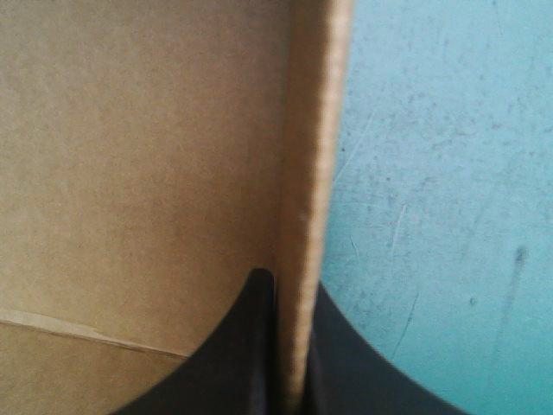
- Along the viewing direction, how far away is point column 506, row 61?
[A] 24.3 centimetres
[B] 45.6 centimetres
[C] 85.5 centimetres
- A
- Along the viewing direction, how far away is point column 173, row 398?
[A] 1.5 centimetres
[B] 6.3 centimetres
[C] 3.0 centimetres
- B
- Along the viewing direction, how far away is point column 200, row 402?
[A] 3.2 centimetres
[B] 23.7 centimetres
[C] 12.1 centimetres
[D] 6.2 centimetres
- D
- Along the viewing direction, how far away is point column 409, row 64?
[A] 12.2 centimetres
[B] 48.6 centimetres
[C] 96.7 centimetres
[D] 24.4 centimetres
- D
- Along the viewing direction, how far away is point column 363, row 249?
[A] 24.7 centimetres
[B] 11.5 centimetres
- A
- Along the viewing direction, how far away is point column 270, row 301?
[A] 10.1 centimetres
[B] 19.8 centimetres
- A
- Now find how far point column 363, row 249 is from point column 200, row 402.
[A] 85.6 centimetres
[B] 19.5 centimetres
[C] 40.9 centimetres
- B
